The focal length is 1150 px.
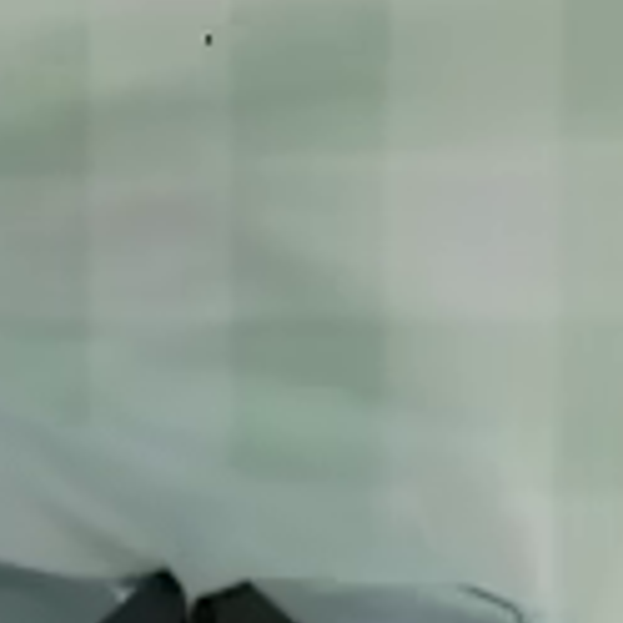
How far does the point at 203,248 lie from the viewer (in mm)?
301

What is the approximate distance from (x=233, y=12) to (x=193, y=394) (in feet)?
0.33

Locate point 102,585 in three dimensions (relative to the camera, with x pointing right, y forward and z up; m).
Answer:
(-0.056, 0.304, -0.074)

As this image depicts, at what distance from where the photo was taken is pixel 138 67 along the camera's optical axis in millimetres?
307

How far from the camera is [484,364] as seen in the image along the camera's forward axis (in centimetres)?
28.0

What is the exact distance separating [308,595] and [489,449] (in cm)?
5.9

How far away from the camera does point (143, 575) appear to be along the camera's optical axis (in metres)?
0.30

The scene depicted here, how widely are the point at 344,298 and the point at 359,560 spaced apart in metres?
0.07

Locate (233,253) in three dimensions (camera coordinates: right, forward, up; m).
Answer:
(-0.020, 0.299, 0.015)

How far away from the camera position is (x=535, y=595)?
275mm

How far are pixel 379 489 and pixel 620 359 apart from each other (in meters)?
0.06

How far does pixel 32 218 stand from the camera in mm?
315

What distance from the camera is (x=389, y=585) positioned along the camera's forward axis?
0.932ft

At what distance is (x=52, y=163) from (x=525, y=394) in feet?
0.46

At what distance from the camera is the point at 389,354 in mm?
287

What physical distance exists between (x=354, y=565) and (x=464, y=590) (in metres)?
0.03

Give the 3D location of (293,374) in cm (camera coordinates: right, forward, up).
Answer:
(-0.5, 29.3, -1.6)

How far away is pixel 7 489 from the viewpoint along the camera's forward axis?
12.35 inches
